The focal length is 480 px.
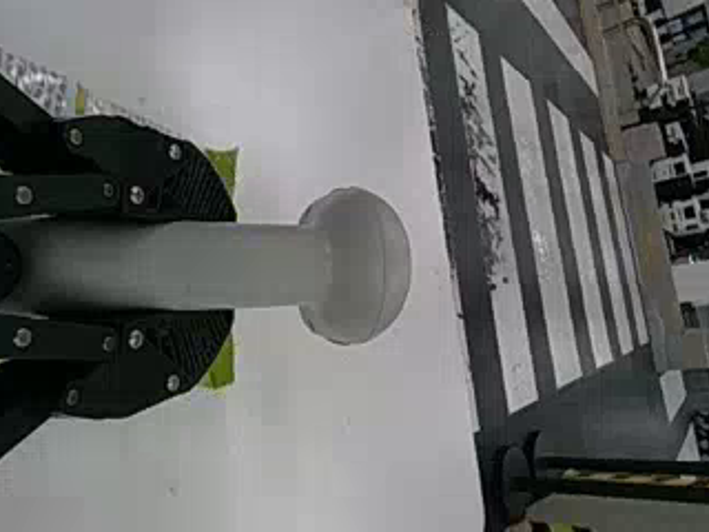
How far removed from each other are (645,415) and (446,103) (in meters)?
3.954

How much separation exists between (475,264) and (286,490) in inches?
83.17

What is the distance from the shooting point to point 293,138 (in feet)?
1.436

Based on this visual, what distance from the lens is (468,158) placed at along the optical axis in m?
2.525

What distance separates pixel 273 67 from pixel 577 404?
3297mm

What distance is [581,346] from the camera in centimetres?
340.8

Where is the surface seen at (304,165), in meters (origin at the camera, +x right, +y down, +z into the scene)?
(-0.045, -0.092, 0.442)

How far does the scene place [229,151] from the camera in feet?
1.215

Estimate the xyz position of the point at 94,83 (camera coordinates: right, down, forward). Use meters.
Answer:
(-0.164, -0.116, 0.313)

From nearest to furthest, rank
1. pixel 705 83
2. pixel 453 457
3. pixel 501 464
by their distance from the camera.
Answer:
1. pixel 453 457
2. pixel 501 464
3. pixel 705 83

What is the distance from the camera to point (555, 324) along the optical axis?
3.055 m

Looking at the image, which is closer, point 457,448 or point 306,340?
point 306,340

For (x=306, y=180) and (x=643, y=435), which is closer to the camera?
(x=306, y=180)

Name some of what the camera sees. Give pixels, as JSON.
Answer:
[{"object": "pale grey handheld scanner", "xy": [357, 267]}]

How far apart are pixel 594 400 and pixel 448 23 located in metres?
2.757

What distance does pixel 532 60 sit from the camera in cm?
382.9

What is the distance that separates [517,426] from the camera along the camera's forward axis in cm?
237.8

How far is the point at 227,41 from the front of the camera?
15.88 inches
